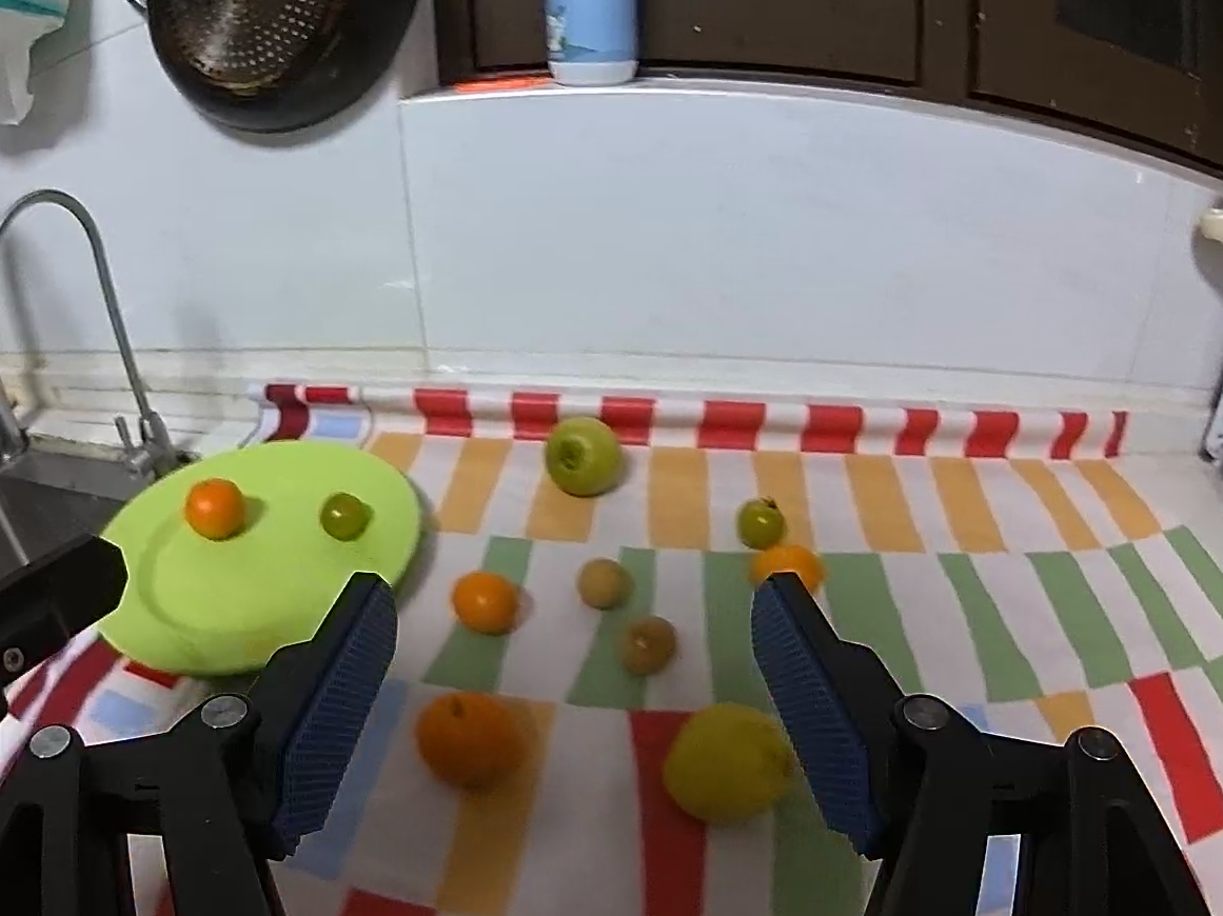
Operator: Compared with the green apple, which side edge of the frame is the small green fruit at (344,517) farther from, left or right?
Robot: right
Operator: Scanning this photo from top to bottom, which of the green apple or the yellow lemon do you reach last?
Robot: the yellow lemon
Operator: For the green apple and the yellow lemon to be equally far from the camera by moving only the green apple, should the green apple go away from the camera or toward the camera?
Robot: toward the camera
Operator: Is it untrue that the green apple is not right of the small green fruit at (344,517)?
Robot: yes
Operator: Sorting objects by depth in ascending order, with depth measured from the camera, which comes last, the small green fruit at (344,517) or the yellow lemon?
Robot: the small green fruit
